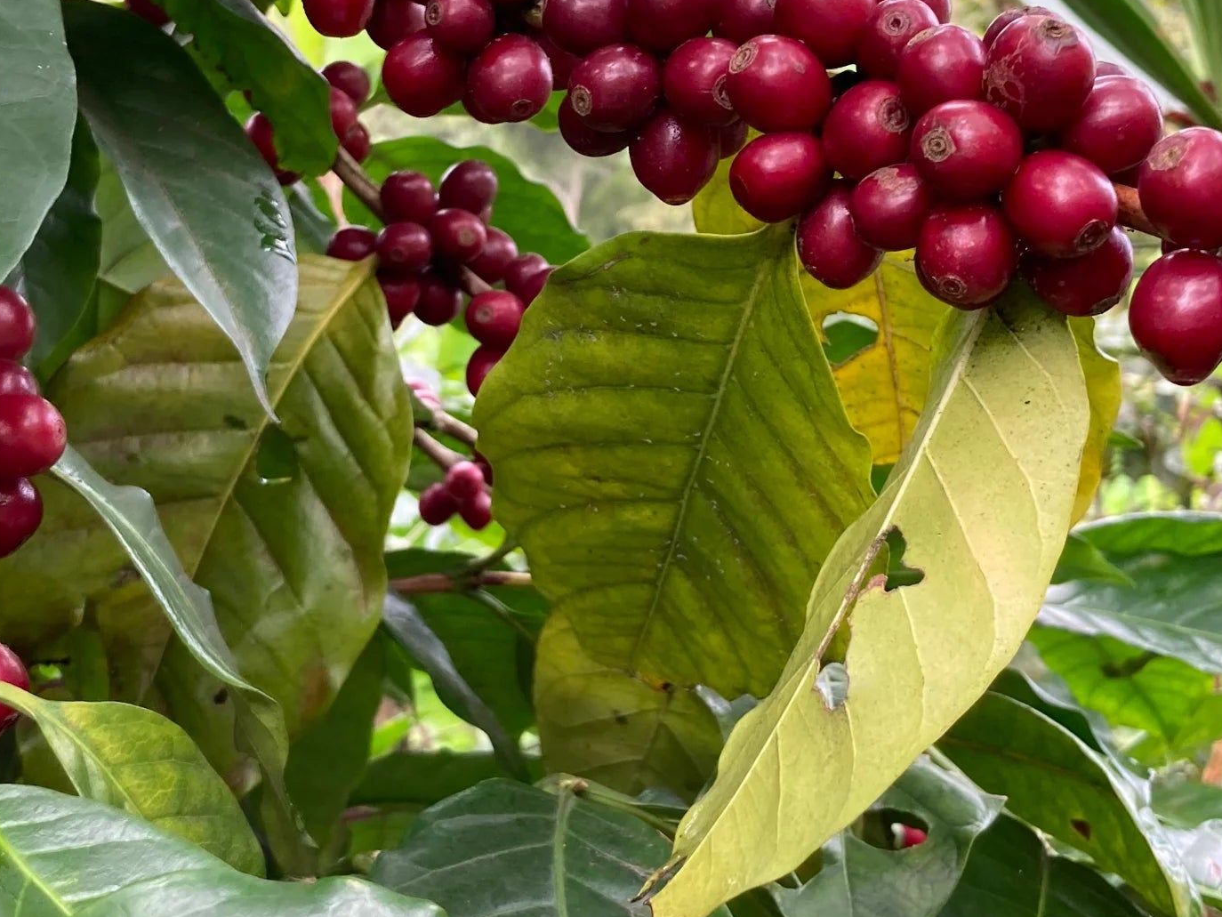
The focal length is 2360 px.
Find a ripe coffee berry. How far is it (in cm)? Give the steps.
Pixel: (1188, 313)
Opposite edges: (1171, 381), (1202, 253)
Size in the image = sqrt((1202 - 1171)^2 + (381 - 253)^2) = 132 px
Physical size: about 1.5 cm
Distance from the camera = focal length * physical size / size in the image = 2360 * 1.5 / 132 = 26.8 cm
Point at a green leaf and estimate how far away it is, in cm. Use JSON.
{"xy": [912, 632], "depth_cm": 26.6}
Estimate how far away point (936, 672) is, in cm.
26.3
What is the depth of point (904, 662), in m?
0.265
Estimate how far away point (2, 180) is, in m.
0.276
